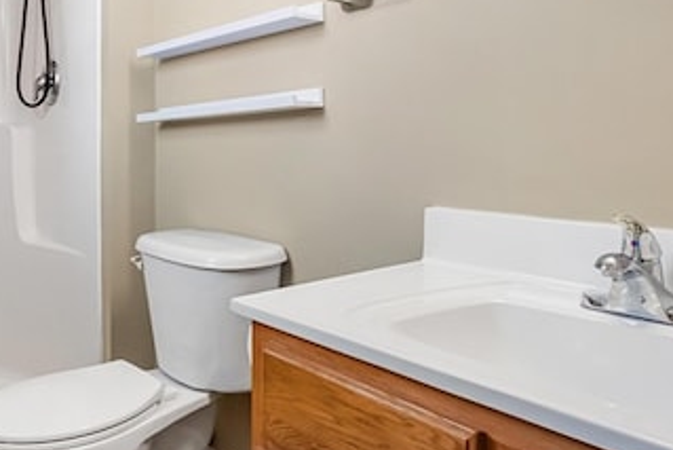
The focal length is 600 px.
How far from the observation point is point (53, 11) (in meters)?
2.12

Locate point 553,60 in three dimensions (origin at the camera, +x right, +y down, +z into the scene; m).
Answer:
(0.35, -0.28, 1.03)

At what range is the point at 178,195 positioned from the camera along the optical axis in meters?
1.85

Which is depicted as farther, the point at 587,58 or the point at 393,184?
the point at 393,184

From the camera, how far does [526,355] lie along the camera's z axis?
0.97 meters

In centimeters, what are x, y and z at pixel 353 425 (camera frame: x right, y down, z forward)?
(1, 24, 79)

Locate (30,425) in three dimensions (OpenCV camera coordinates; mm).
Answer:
(-647, 418, 1252)

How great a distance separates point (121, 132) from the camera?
1.84 meters

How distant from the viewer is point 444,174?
1.19m

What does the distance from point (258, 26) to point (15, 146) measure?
4.86ft

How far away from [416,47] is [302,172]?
0.42 metres

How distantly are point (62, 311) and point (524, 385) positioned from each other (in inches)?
73.3

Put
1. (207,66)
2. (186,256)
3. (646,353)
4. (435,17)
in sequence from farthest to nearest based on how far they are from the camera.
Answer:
(207,66), (186,256), (435,17), (646,353)

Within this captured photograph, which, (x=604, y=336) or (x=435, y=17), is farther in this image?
(x=435, y=17)

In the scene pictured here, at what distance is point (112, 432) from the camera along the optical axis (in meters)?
1.31

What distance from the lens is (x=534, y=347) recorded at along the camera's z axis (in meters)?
0.97

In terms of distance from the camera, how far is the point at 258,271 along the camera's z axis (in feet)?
4.80

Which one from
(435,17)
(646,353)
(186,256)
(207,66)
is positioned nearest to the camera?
(646,353)

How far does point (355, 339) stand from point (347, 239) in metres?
0.63

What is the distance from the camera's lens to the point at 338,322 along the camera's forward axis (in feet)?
2.70

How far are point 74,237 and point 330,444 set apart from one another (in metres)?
1.53

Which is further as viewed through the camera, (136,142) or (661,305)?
(136,142)

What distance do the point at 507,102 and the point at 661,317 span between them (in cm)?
42
